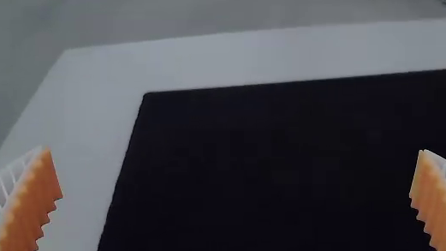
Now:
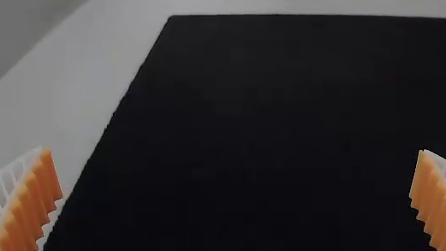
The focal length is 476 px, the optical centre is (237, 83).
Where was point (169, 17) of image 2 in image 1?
[145, 94]
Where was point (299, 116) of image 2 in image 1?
out of view
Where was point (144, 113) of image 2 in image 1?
out of view
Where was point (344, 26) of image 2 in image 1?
[341, 98]
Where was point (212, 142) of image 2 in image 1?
out of view
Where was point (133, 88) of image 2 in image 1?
[111, 217]
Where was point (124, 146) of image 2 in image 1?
out of view
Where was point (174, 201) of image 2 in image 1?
out of view
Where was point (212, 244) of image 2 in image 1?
out of view
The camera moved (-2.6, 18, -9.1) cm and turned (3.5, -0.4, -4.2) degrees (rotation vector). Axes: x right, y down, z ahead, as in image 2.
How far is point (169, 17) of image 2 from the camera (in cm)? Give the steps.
Match in image 1: (145, 94)
Lens distortion: small
Corrected for the turn = (145, 94) rotated by (-3.5, 0.4, 4.2) degrees = (147, 116)
Parallax in y = 116 - 17 = 99 px
Pixels from centre = 116 - 83 = 33 px
Depth = (focal length * move down - pixels from centre * move ahead) / parallax = (476 * 18 - 33 * (-9.1)) / 99 = (8568 - (-300.3)) / 99 = 8868.3 / 99 = 89.6 cm
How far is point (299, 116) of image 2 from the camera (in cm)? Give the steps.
Match in image 1: out of view, so can't triangulate
Depth ~ 54.3 cm
